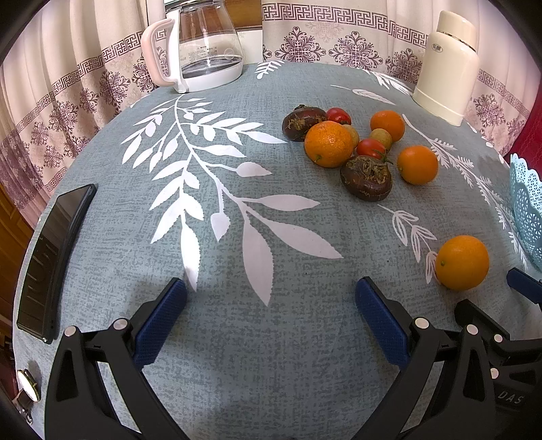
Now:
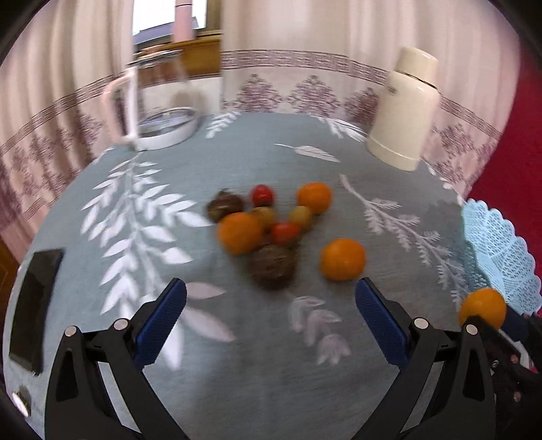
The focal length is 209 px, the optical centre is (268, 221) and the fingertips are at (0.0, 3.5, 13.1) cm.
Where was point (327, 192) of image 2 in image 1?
[400, 120]
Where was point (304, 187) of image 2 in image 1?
[377, 113]
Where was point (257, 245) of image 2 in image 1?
[349, 157]
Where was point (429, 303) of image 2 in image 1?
[497, 238]
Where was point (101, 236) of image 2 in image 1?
[148, 162]
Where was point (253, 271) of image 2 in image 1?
[349, 180]
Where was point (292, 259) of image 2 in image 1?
[389, 170]
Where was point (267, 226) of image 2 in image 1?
[354, 140]
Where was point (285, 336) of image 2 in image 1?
[393, 251]
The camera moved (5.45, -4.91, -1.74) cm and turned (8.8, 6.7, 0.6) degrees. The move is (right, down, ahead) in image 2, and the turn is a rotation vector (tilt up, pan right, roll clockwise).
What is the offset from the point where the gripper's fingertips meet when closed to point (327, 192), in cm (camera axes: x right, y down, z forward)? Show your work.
Match in image 1: (400, 120)
Lens distortion: too large to triangulate
Depth by eye ≈ 21.9 cm
Right of the camera ≈ 6.4 cm
Down from the camera ≈ -3.2 cm
From the fingertips = (right, down, depth) - fingertips = (6.4, -3.2, 21.9) - (0.0, 3.5, 13.1) = (6.4, -6.7, 8.8) cm
Between the fingers? no
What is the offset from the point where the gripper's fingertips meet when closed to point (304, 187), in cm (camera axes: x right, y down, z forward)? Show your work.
Match in image 1: (377, 113)
Lens distortion: too large to triangulate
Depth by eye ≈ 22.2 cm
Right of the camera ≈ 3.9 cm
Down from the camera ≈ -3.8 cm
From the fingertips = (right, down, depth) - fingertips = (3.9, -3.8, 22.2) - (0.0, 3.5, 13.1) = (3.9, -7.3, 9.1) cm
Between the fingers? no
